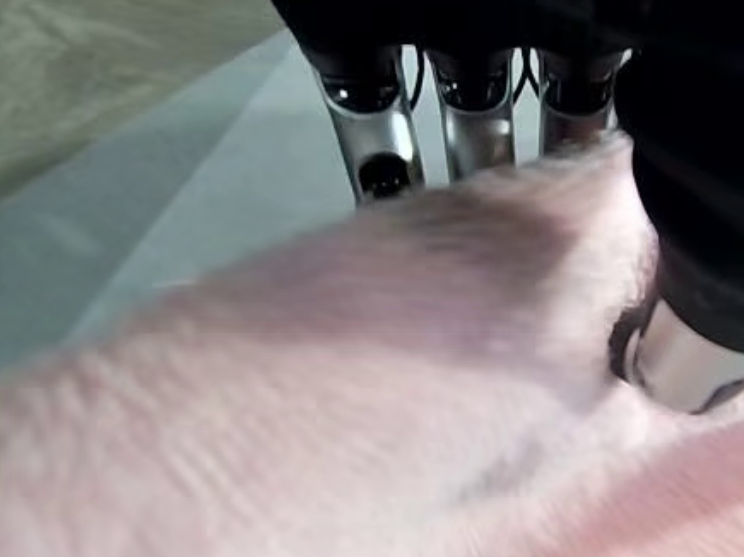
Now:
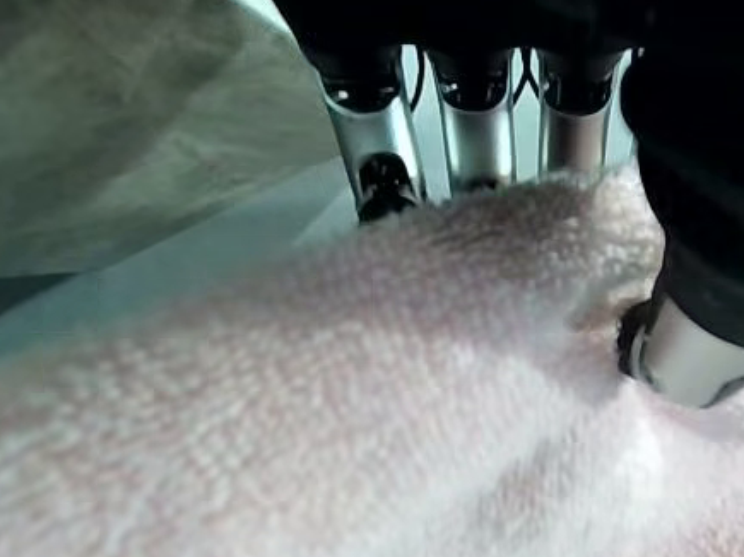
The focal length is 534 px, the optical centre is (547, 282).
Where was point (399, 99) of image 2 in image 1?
on the gripper
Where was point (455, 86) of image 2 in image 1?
on the gripper
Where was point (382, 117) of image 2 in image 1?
on the gripper
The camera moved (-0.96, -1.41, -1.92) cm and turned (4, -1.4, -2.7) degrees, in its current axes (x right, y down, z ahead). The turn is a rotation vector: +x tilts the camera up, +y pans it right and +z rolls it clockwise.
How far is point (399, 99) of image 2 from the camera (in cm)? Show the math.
In image 1: it moves with the camera, so can't triangulate
Estimated depth ≈ 12.9 cm
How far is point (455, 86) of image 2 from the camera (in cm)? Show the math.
In image 1: it moves with the camera, so can't triangulate
Estimated depth ≈ 13.6 cm
